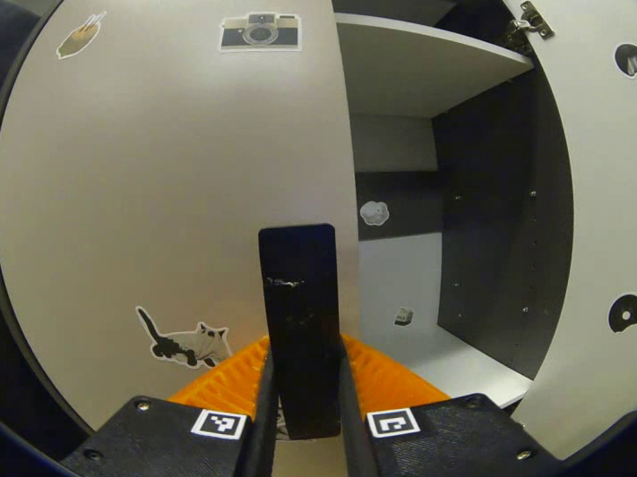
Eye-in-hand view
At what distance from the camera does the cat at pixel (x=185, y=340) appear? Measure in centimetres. Around 14.3 centimetres
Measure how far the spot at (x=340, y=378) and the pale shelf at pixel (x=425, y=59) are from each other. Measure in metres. Around 0.320 metres
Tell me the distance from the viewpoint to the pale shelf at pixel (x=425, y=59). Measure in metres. Around 0.230 metres
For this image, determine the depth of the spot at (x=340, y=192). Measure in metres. Around 0.141 metres
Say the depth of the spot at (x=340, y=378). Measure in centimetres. Around 10.9 centimetres
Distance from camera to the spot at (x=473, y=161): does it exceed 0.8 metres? No
